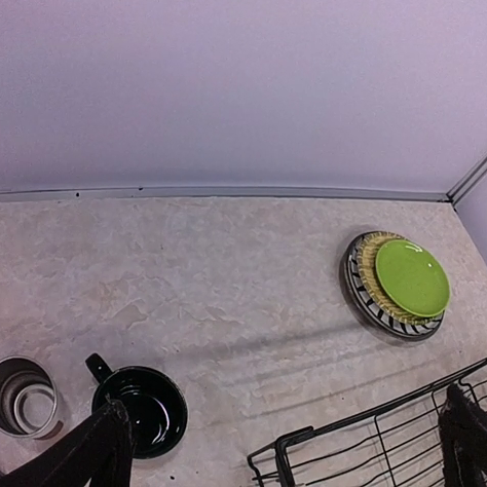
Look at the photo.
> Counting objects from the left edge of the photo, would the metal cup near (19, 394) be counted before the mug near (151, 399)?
yes
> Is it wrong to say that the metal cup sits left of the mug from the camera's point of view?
no
